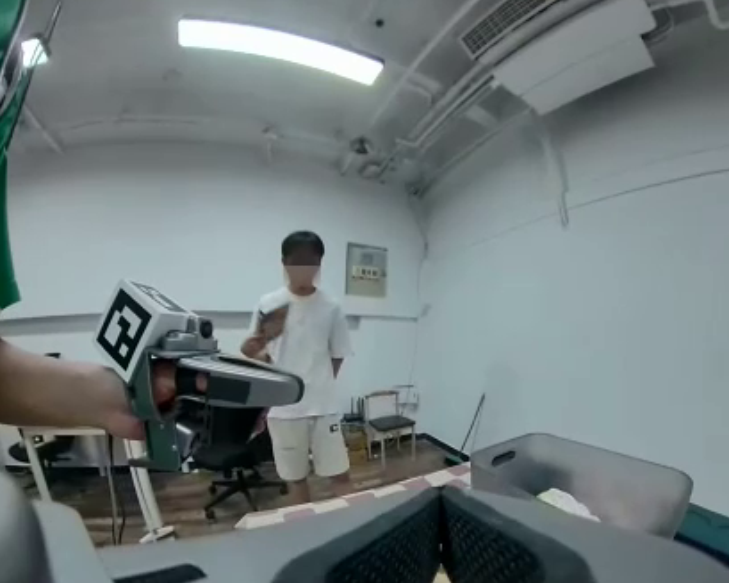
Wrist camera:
The point at (x=672, y=371) has a depth from the camera of 0.72 meters.
The point at (x=503, y=136) has a depth from the camera of 2.13 meters.
The point at (x=382, y=136) has a depth from the camera of 2.70 meters.
The point at (x=631, y=136) has a depth from the camera of 1.08 meters.
The point at (x=341, y=189) has a depth from the camera of 2.96 meters.
The point at (x=394, y=125) has a depth from the camera of 2.54 meters.
Judging by eye, the point at (x=542, y=389) is 1.46 meters from the camera.
